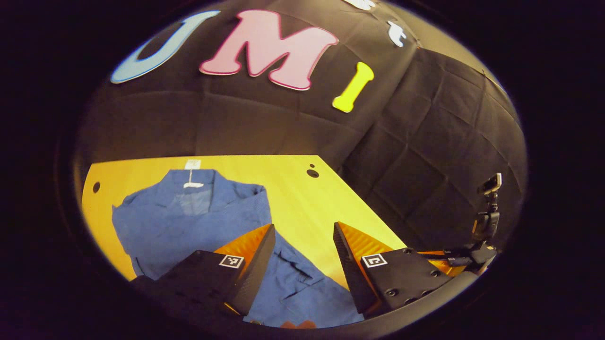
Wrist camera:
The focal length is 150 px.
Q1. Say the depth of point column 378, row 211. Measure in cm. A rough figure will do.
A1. ~85cm.

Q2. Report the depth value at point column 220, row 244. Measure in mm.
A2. ~246mm.

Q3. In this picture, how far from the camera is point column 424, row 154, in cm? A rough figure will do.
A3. ~61cm.

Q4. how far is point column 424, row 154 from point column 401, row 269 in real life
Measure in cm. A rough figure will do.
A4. ~84cm.

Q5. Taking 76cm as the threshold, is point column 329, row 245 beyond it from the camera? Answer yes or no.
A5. No.

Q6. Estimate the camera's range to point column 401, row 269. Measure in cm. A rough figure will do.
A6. ~5cm.

